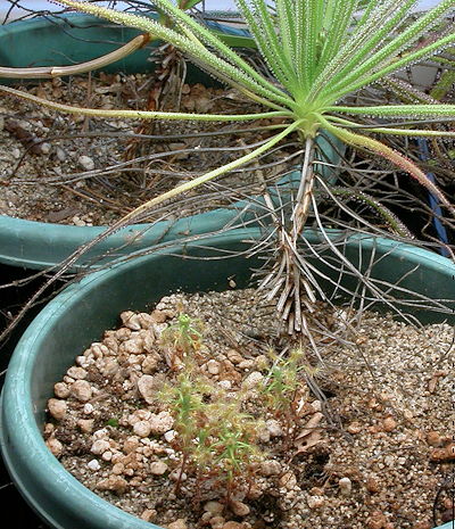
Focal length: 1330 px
Input: What width must the gripper clear to close on the blue tubing at pixel [433, 200]?
Output: Approximately 0.006 m.
Input: From the camera, how far is the blue tubing at pixel [433, 200]?
Output: Approximately 1.011 m.
